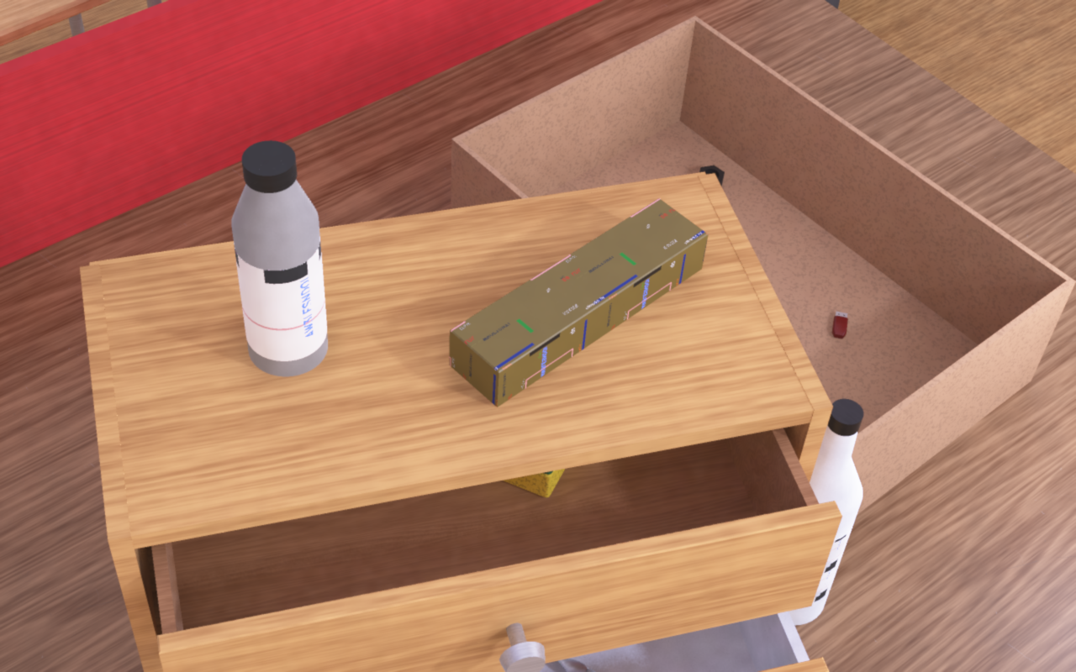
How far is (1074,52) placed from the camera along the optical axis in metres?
3.634

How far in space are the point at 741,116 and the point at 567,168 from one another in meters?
0.236

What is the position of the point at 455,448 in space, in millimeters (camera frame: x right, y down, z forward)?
(-50, 69, 933)

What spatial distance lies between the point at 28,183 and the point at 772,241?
2.984 feet

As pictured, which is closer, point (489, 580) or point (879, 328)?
point (489, 580)

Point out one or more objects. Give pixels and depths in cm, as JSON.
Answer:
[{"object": "bottle", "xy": [279, 264], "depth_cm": 89.0}]

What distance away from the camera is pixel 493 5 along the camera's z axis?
212.8 cm

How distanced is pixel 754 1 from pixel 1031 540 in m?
0.984

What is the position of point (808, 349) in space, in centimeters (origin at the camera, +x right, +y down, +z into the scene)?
(32.2, 1.6, 182.7)

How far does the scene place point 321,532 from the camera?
1.027m

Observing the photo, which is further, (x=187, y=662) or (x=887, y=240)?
(x=887, y=240)

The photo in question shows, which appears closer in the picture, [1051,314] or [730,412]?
[730,412]

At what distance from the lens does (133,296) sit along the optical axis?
100.2 centimetres

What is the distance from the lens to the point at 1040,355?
1.777 meters

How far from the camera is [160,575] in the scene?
902 mm

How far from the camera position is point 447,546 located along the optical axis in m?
1.025

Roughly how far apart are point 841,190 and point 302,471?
114.9 cm

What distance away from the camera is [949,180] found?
2049mm
